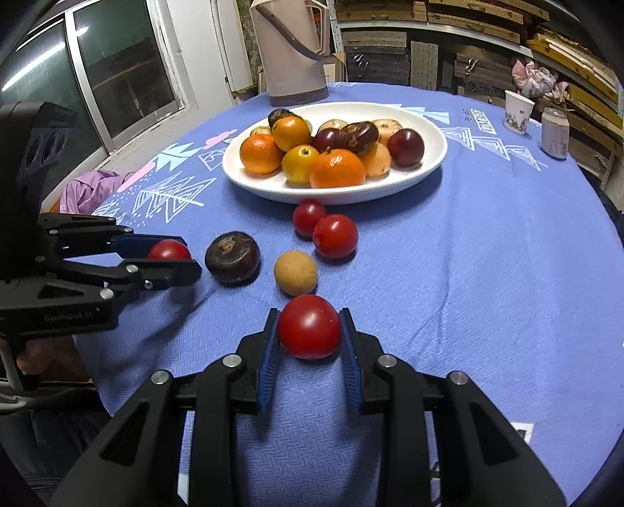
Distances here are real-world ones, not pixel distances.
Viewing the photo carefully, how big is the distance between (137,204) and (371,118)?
0.380m

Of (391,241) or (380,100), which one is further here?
(380,100)

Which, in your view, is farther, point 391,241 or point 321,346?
point 391,241

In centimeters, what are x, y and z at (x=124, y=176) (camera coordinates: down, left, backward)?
(-30.7, 69.8, -67.4)

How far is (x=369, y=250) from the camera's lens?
17.0cm

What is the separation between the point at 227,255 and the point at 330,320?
88 mm

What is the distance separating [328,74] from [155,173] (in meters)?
1.276

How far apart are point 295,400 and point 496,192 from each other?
0.873 ft

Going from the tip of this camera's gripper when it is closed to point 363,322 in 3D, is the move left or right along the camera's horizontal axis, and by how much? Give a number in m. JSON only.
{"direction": "right", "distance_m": 0.031}

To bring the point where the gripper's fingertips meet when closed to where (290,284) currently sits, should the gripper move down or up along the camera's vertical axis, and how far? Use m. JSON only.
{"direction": "up", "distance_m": 0.020}

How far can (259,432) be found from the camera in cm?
9.8

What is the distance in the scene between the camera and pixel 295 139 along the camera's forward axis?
209mm

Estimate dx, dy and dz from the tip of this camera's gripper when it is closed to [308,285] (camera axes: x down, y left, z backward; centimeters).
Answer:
(-1.9, 0.1, -1.3)

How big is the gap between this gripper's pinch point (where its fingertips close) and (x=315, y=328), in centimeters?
2.8

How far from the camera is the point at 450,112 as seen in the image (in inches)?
14.55

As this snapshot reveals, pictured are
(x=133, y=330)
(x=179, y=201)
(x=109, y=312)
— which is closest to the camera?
(x=109, y=312)

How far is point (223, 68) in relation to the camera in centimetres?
114.9

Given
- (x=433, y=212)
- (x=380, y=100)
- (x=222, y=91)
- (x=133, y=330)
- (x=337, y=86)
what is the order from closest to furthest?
(x=133, y=330) → (x=433, y=212) → (x=380, y=100) → (x=337, y=86) → (x=222, y=91)

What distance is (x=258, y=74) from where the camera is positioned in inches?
52.02

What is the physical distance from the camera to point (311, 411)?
0.341ft

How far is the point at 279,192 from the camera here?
176mm

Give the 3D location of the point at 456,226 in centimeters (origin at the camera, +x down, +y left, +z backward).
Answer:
(-2.5, -12.2, -17.1)

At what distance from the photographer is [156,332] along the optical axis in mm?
147

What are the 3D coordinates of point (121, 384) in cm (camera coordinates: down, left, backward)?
(9.3, 13.6, -11.5)

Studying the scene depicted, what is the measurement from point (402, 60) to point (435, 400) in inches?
60.79

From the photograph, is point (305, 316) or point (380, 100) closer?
point (305, 316)

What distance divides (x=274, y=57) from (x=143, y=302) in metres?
0.567
